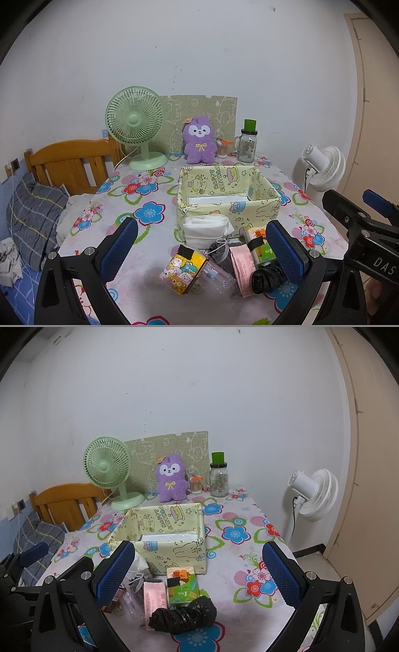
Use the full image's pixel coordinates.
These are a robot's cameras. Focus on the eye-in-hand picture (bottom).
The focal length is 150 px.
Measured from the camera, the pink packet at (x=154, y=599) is 214 millimetres away.
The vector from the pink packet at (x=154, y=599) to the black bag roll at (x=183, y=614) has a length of 58 millimetres.
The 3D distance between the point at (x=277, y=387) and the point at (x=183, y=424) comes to 555 millimetres.
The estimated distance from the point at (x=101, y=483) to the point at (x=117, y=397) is 453 millimetres.
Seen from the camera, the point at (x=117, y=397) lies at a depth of 579 millimetres.
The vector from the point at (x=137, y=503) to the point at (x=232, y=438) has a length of 541 millimetres.
